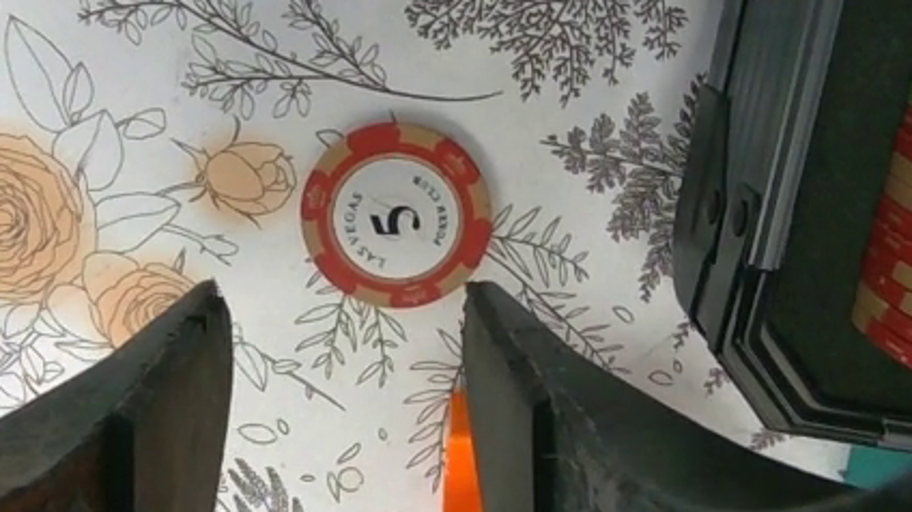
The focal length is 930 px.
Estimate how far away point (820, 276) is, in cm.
13.9
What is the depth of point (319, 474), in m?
0.21
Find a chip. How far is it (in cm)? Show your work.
Position in the image: (396, 211)
Endpoints: (302, 215), (491, 215)
Size in the image = 491 - 302 = 189 px
Real size ≈ 4.0 cm
Depth = focal length × real size / size in the image = 930 × 4.0 / 189 = 19.7 cm
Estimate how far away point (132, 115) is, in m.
0.20
